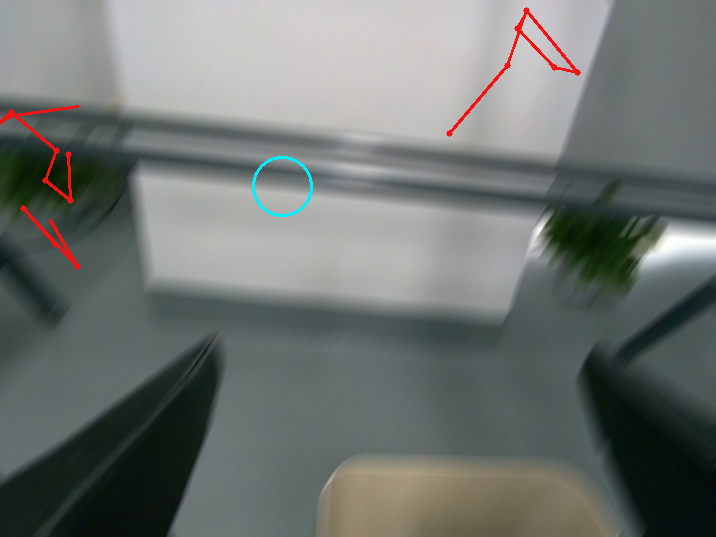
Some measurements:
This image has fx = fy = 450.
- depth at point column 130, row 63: 79.7 cm
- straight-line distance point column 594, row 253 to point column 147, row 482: 158.4 cm
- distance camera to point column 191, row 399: 8.4 cm
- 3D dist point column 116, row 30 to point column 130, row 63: 5.2 cm
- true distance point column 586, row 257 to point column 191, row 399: 156.5 cm
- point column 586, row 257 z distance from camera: 144.1 cm
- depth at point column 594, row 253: 143.5 cm
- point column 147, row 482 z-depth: 7.2 cm
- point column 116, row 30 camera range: 77.0 cm
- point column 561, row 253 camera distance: 148.5 cm
